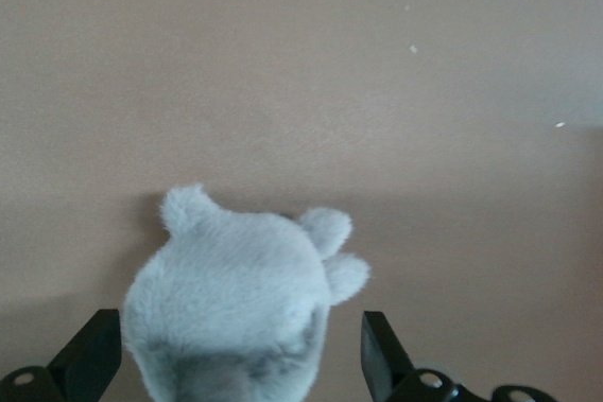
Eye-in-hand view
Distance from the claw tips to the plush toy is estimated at 30 mm.
